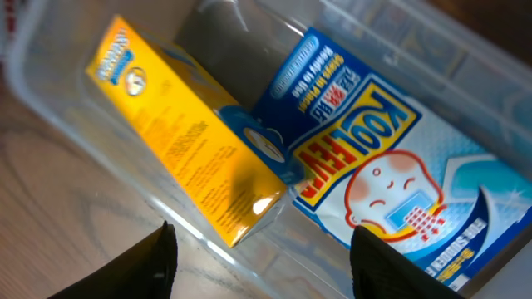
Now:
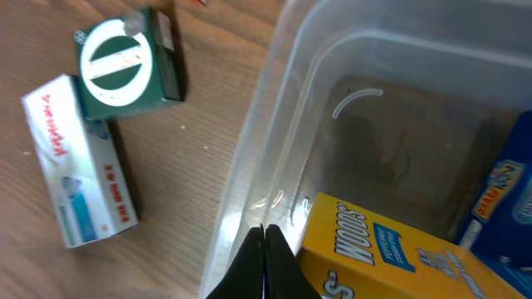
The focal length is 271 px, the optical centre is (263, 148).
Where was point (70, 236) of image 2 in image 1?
out of view
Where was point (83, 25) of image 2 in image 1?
out of view
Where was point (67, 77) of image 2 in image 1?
out of view
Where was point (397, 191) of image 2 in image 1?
[227, 79]
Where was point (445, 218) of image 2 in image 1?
[252, 105]
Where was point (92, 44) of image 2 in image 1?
out of view
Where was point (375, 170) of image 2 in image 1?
[217, 59]
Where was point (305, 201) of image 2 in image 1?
hidden
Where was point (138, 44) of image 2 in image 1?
out of view
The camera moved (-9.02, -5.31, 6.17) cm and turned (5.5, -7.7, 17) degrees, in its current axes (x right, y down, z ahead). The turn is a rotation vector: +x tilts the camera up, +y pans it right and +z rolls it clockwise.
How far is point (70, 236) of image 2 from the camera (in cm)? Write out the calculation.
Same point in image 1: out of view, so can't triangulate
Depth by eye ≈ 19.7 cm
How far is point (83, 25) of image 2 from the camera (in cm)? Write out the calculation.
Same point in image 1: out of view, so can't triangulate
Depth by eye ≈ 21.0 cm
